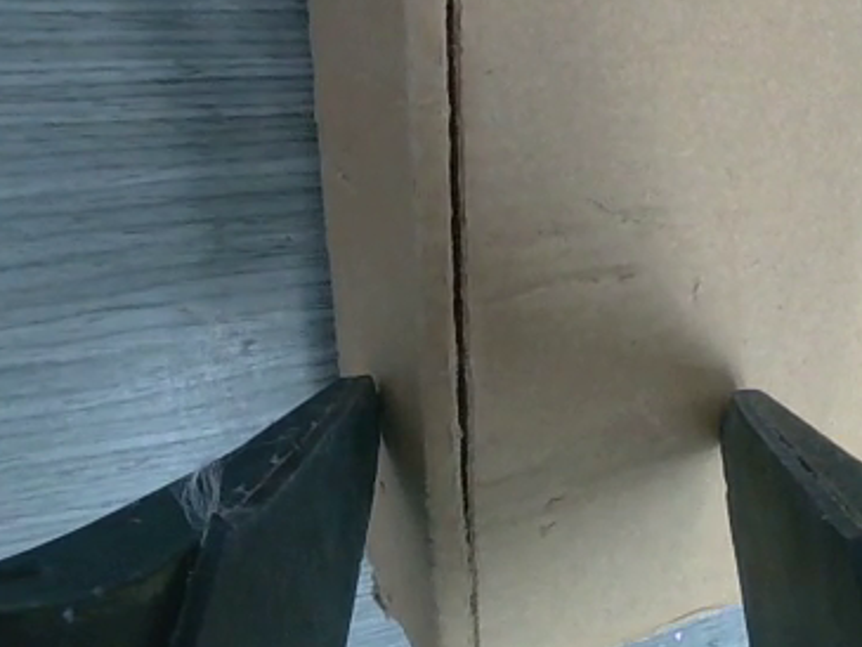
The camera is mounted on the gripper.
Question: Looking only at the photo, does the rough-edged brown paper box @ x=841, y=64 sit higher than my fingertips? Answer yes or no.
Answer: yes

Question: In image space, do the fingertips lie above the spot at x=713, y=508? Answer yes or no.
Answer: yes

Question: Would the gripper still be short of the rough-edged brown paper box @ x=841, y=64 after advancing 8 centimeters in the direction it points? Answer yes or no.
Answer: no

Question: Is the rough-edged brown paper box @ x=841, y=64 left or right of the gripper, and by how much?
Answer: right 0.046 meters

